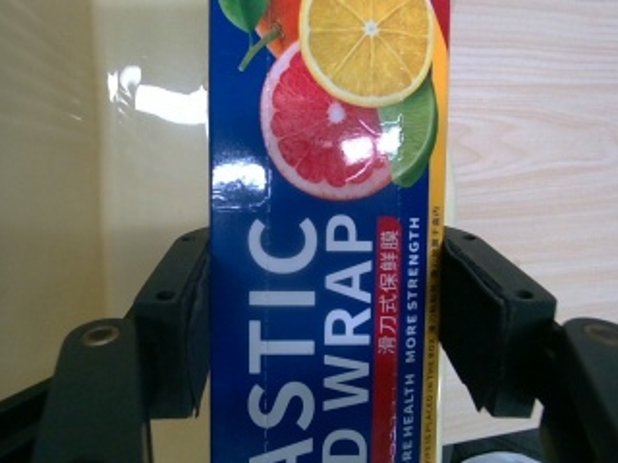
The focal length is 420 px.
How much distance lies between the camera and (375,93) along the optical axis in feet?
0.296

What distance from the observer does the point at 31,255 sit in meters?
0.162

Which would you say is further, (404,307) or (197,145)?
(197,145)

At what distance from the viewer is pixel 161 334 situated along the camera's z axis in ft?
0.230

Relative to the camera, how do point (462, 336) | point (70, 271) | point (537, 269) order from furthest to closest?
point (537, 269) → point (70, 271) → point (462, 336)

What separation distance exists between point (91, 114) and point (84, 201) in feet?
0.176

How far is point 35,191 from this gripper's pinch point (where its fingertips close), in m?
0.130

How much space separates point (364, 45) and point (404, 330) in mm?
62

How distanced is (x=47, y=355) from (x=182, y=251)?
132 mm

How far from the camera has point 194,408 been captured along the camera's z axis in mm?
76

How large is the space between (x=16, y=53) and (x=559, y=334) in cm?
19.3

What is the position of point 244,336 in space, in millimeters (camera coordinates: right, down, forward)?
(-14, 22, 88)

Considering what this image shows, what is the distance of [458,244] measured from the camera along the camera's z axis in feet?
0.307

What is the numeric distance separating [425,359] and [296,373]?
0.029 metres

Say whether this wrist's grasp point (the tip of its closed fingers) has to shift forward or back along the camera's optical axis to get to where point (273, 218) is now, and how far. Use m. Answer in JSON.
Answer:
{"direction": "back", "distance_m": 0.025}

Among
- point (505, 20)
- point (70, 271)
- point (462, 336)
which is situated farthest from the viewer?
point (505, 20)

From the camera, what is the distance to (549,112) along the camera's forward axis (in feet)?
1.109

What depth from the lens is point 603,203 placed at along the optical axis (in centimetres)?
36.5

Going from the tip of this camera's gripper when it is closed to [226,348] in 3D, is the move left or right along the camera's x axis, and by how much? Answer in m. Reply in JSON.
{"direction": "left", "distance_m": 0.020}

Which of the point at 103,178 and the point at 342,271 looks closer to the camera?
the point at 342,271

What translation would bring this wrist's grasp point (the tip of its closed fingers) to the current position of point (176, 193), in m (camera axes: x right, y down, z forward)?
(-0.090, -0.032, 0.158)

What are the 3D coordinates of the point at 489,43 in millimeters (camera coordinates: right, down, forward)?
(133, -139, 316)

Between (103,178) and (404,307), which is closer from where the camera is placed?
(404,307)

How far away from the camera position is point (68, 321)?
0.656ft

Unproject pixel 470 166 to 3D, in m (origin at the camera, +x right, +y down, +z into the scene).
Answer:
(0.122, -0.049, 0.327)

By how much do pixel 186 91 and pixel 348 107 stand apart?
20.7cm

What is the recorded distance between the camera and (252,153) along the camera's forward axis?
0.088m
